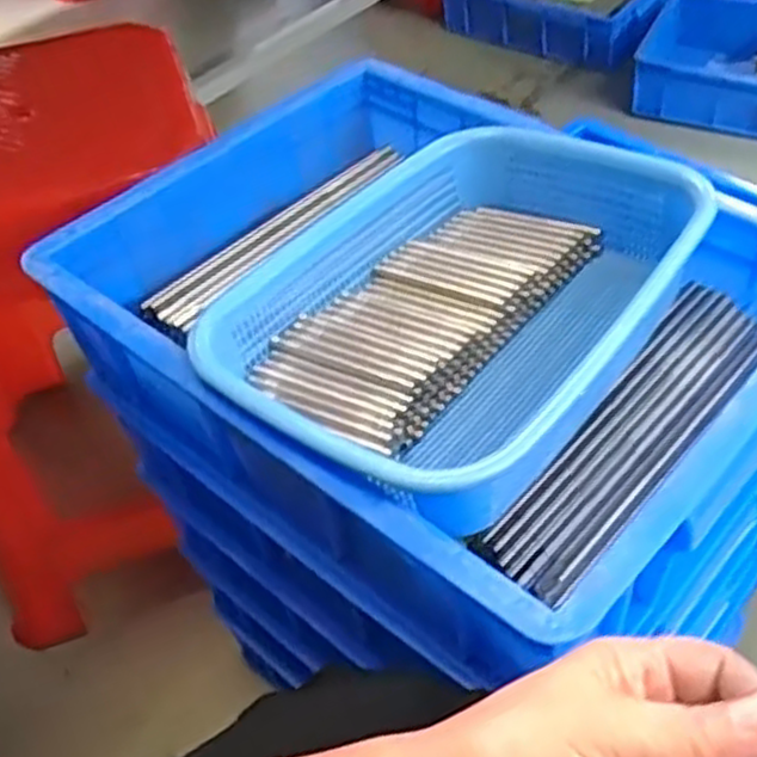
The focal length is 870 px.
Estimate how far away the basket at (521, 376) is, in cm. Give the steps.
Endpoints: (579, 139), (335, 463)
Physical span ≈ 23.9 cm
Apparent span = √((579 - 335)² + (463 - 139)²) = 406 px
Distance = focal length × physical span / apparent span = 870 × 23.9 / 406 = 51.2 cm
